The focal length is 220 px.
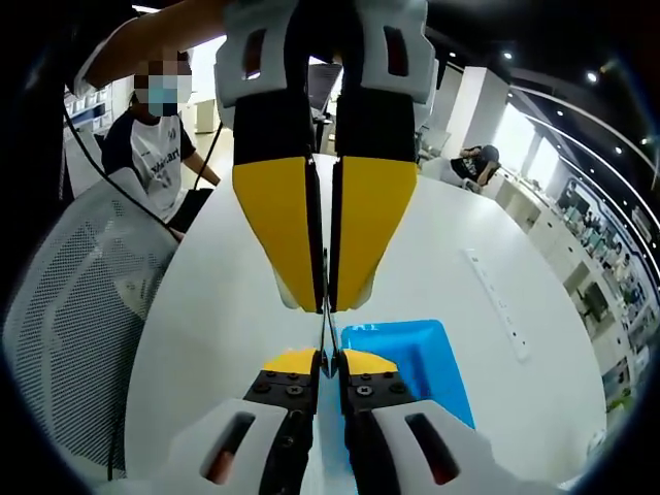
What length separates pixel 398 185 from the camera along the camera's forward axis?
55 millimetres

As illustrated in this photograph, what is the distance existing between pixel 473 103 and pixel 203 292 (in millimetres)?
4524

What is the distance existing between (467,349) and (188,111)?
3958 millimetres

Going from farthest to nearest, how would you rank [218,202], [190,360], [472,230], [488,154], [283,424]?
[488,154], [472,230], [218,202], [190,360], [283,424]

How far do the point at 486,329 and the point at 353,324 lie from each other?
24.2 centimetres

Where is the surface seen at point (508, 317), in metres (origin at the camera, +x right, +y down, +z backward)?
(0.354, 0.130, -0.317)

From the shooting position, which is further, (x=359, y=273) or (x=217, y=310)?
(x=217, y=310)

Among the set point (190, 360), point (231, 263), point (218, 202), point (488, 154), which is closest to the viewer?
point (190, 360)

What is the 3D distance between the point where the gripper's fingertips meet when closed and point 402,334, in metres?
0.126

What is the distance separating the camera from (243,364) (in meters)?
0.198

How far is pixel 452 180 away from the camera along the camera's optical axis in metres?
1.902

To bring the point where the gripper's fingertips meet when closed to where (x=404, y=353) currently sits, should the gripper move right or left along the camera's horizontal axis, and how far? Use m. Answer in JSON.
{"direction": "right", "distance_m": 0.086}

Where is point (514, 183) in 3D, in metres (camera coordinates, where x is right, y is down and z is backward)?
(2.503, -0.955, -2.118)

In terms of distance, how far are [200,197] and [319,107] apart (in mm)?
616

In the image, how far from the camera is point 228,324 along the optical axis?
0.746ft

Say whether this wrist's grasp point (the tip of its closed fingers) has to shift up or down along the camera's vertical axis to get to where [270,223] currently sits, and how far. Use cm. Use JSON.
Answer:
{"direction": "up", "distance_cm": 7.0}

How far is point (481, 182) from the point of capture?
1771 millimetres

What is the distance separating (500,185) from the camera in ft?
7.418

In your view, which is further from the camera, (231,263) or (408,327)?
(231,263)

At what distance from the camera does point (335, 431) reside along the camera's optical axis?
163 millimetres

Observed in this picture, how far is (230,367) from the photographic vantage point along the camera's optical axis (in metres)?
0.191

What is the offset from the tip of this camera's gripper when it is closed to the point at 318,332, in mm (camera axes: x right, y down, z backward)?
(-21, 34, -123)

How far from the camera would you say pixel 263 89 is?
1.91 inches

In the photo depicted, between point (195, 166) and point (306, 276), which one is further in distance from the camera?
point (195, 166)

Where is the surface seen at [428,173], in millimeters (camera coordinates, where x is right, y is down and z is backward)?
(962, -788, -1940)

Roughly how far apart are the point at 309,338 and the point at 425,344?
0.143 m

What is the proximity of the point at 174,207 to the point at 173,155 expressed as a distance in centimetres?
21.8
